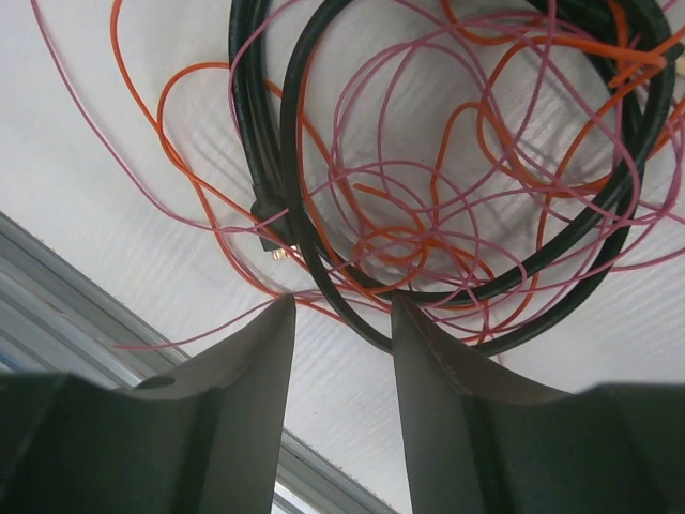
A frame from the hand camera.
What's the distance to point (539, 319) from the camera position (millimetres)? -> Approximately 151 millimetres.
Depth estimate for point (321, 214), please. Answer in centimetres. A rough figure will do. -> I'd say 17 centimetres.
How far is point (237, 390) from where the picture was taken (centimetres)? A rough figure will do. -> Approximately 7 centimetres.
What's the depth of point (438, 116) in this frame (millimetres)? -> Estimated at 140 millimetres.
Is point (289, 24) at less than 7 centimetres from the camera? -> No.
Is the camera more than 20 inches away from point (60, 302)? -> No.
